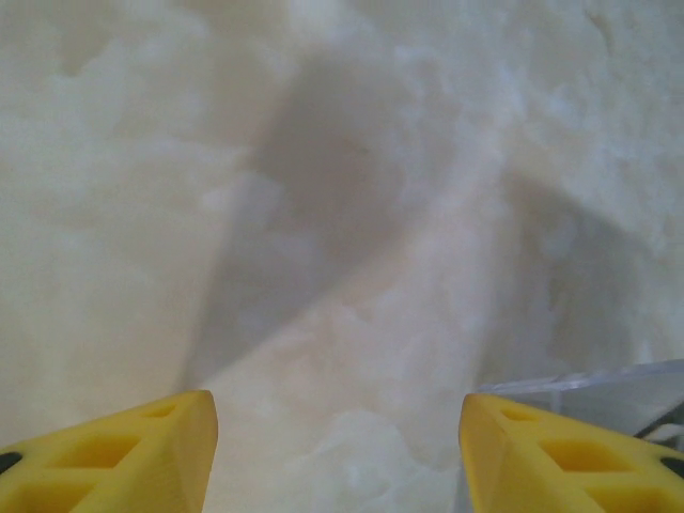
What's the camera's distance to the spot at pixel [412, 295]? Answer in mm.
136 mm, roughly.

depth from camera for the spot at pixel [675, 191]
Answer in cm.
Close to 22.6 cm.

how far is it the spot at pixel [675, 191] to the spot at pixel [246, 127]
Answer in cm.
23.8 cm

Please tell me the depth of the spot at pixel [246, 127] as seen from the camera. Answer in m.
Somewhere near 0.111 m.

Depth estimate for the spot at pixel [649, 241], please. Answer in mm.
It's 210 mm away.

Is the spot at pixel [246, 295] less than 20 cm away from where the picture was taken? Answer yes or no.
yes

